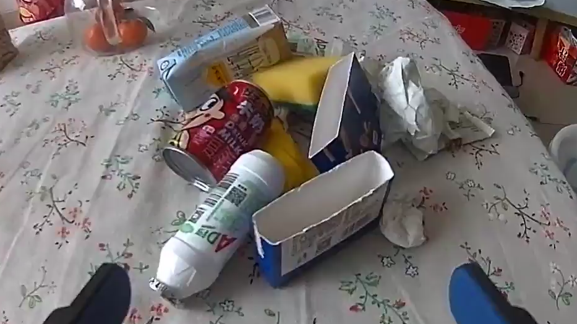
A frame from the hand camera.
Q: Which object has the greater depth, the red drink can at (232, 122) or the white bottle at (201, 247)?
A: Probably the red drink can.
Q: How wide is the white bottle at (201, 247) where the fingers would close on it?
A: Something like 34 mm.
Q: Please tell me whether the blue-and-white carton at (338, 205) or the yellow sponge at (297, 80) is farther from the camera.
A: the yellow sponge
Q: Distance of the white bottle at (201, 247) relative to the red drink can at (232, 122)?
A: roughly 98 mm
